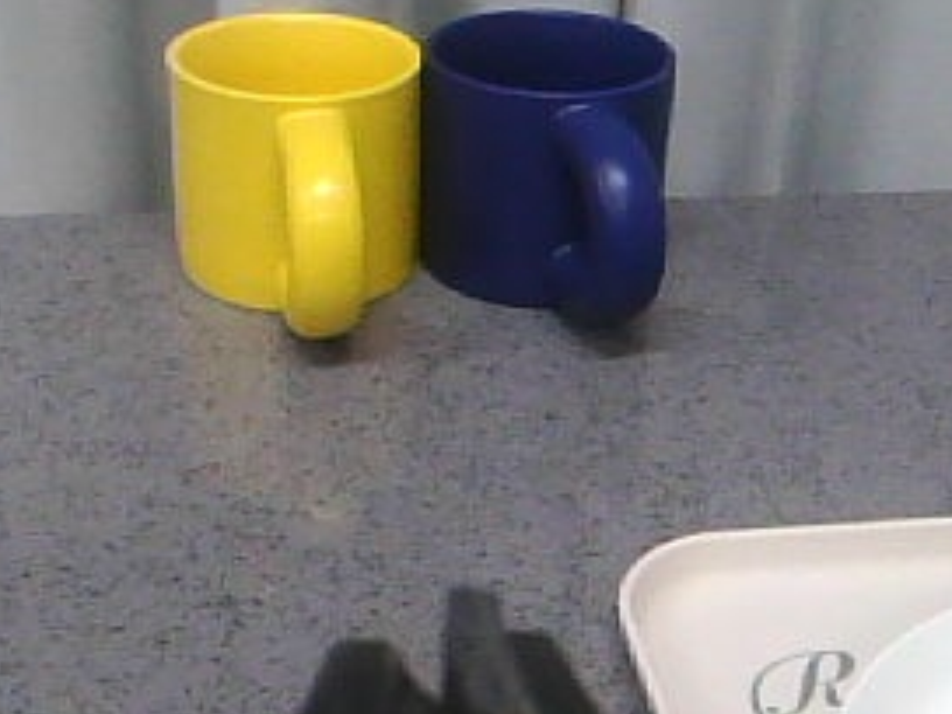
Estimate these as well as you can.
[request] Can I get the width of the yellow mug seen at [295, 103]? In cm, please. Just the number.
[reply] 8.3
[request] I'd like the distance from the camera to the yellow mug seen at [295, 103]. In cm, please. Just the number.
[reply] 56.1
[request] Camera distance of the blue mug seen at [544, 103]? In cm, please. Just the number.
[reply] 56.6
